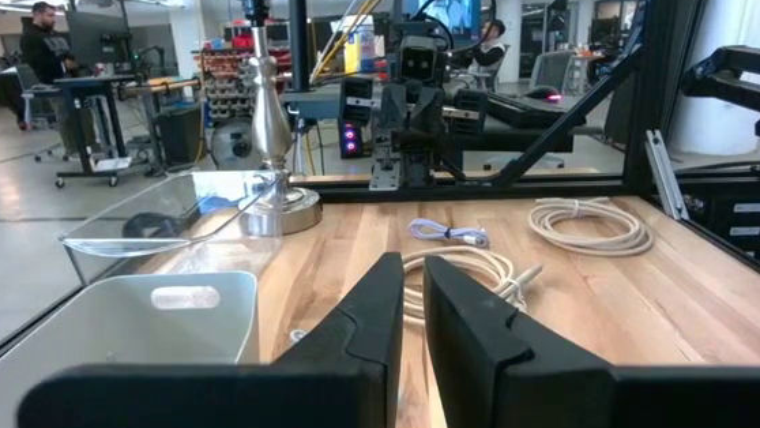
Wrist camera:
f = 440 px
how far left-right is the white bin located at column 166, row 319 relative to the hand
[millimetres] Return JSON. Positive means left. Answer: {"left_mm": 165}
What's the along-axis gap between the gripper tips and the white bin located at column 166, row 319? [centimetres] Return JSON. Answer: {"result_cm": 18.1}
